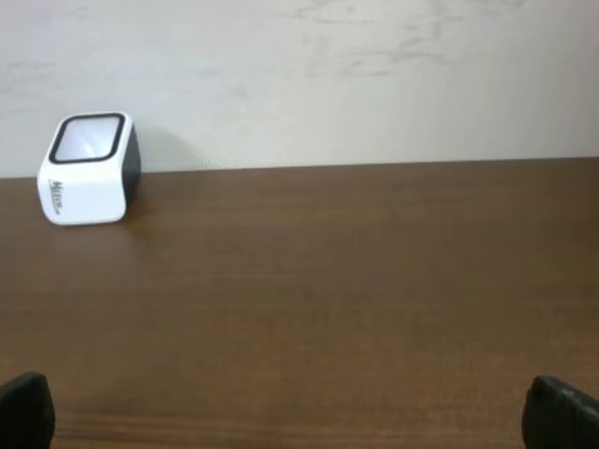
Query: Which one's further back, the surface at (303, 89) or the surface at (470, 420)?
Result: surface at (303, 89)
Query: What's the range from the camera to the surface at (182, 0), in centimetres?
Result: 53.4
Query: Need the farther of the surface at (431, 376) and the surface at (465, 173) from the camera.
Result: surface at (465, 173)
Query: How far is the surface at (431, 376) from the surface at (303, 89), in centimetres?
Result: 38.3
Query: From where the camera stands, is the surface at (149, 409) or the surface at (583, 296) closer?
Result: surface at (149, 409)
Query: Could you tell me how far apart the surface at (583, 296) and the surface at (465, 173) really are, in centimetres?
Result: 24.1
